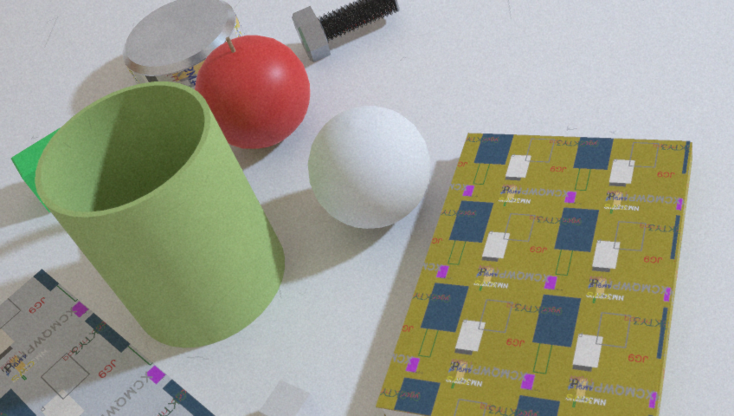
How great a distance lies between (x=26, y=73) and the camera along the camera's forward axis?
0.710 m

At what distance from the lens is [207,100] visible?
535mm

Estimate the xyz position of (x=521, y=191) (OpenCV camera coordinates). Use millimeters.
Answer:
(82, -9, 473)

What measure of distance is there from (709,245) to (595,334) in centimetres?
8.1

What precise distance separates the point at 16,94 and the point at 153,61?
15.3 cm

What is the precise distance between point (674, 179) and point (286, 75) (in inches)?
9.01

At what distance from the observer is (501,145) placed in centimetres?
49.9

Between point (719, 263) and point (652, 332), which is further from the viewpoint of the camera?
point (719, 263)

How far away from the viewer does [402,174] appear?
45.9cm

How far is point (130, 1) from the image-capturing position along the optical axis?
74.1 cm

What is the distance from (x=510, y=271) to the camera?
441 millimetres

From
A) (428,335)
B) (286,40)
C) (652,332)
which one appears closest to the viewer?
(652,332)

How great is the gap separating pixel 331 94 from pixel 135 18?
22.3cm

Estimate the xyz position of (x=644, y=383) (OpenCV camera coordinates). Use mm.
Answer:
(119, 75, 383)

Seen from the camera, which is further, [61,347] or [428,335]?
[61,347]

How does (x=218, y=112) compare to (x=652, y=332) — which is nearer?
(x=652, y=332)

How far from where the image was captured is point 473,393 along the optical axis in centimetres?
40.2

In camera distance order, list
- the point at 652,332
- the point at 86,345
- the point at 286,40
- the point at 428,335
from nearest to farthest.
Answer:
the point at 652,332
the point at 428,335
the point at 86,345
the point at 286,40

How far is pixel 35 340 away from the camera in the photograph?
0.514 metres

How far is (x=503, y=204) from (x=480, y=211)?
0.041 feet

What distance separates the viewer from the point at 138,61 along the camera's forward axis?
0.614 metres

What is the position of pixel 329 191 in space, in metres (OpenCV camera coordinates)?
(-0.020, -0.008, 0.465)

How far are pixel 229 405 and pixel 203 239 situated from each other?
0.086 meters
